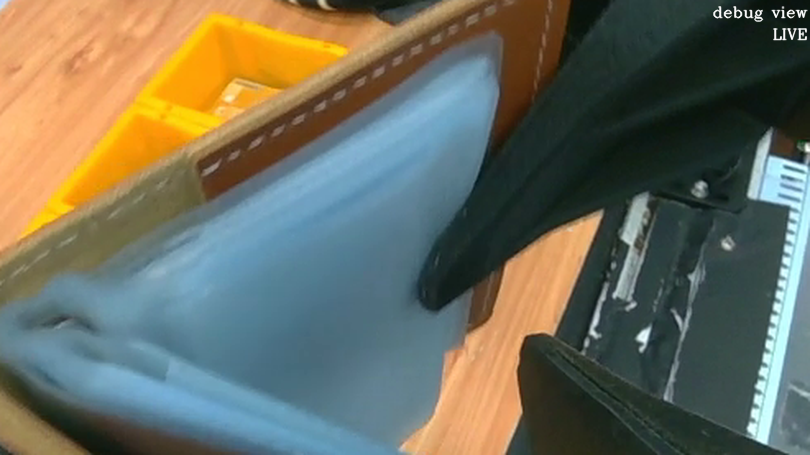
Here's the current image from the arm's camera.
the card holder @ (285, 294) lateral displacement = 0.2 inches to the left
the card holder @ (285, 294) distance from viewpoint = 3.6 inches
